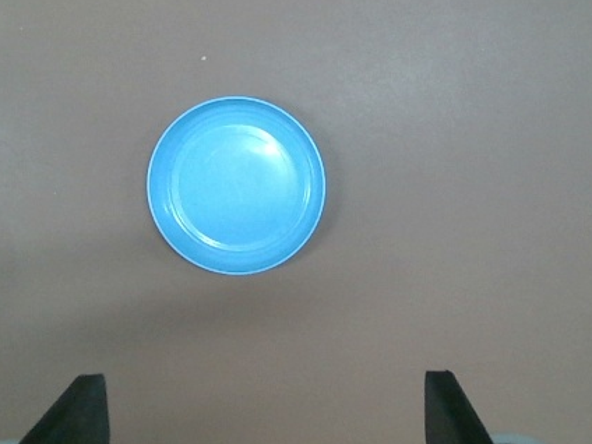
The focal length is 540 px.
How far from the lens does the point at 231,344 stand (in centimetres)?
64.7

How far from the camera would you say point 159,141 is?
1.937 ft

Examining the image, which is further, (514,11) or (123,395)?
(123,395)

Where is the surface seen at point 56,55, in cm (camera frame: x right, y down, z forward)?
(-27.2, -19.0, 60.2)

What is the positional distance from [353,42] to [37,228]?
423 mm

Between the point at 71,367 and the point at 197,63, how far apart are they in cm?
38.8

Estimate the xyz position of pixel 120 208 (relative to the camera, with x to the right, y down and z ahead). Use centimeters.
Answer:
(-20.2, -1.6, 62.6)

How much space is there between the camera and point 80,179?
0.62m

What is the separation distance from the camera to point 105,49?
60.0cm

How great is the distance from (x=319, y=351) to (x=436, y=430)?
0.51 m

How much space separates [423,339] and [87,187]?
1.409ft

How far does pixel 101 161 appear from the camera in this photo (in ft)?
2.03

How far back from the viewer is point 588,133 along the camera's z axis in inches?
23.86

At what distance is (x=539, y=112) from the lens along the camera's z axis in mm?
604

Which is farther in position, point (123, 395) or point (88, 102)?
point (123, 395)

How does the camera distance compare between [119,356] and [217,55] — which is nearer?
[217,55]

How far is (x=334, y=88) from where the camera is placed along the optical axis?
1.978 ft

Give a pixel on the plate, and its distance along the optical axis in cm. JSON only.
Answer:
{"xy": [238, 185], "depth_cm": 61.1}
